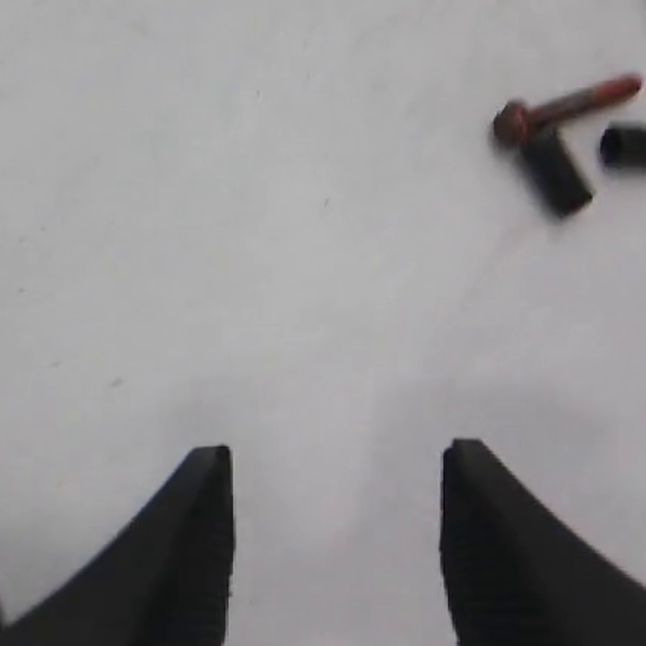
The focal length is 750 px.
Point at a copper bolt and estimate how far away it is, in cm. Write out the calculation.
Location: (518, 121)
Opposite edges: (494, 132), (630, 75)
Size in the image = sqrt((630 - 494)^2 + (132 - 75)^2) = 147 px
Real size ≈ 6.7 cm
Depth = focal length * real size / size in the image = 750 * 6.7 / 147 = 34.2 cm
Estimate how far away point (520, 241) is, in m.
0.329
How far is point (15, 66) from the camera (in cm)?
28.8
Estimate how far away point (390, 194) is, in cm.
31.7
